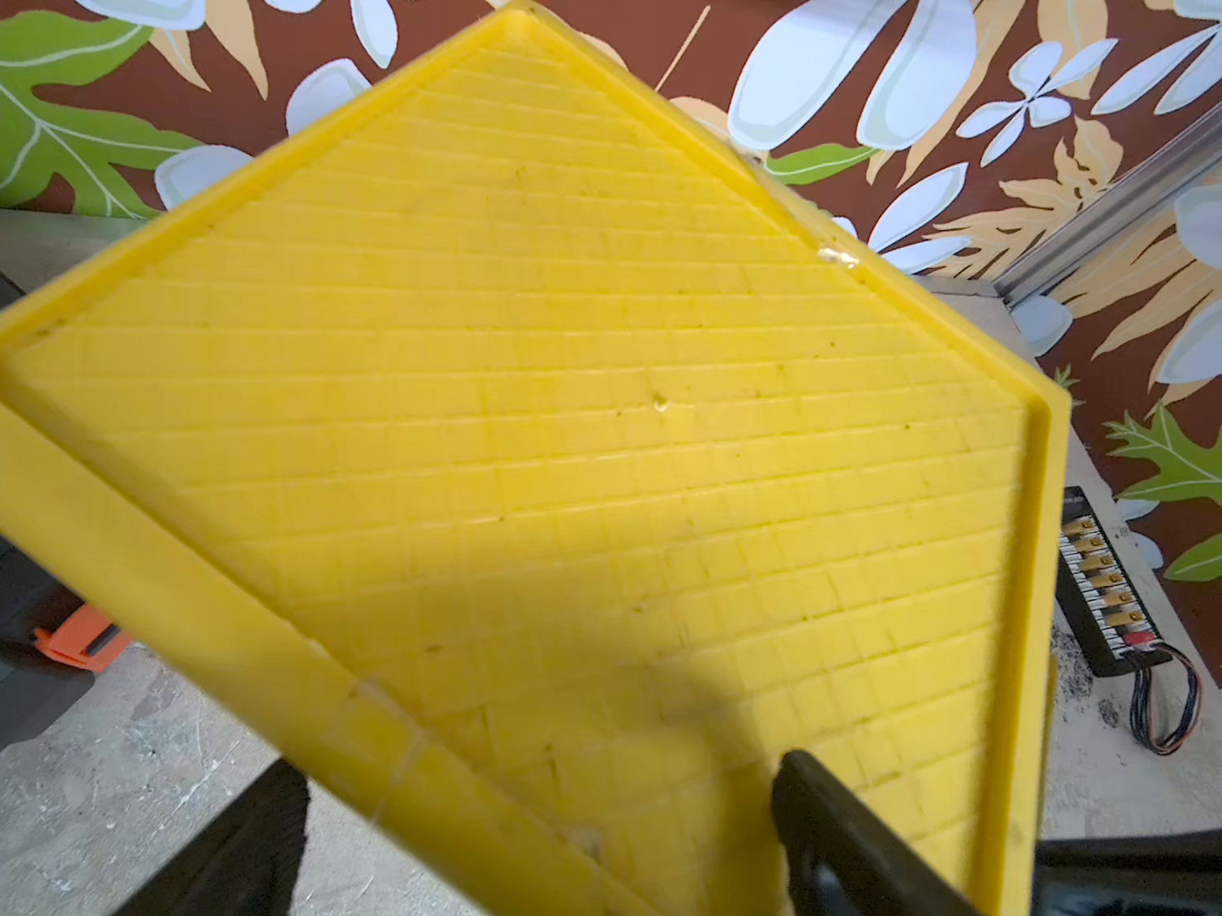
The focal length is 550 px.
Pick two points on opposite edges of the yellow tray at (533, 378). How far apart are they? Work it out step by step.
Real size ≈ 19.7 cm
Edge pixels: (192, 199), (1033, 853)
Size in the image = sqrt((1033 - 192)^2 + (853 - 199)^2) = 1065 px
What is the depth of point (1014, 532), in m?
0.140
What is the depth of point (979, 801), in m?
0.107
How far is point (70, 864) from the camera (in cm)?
23.1
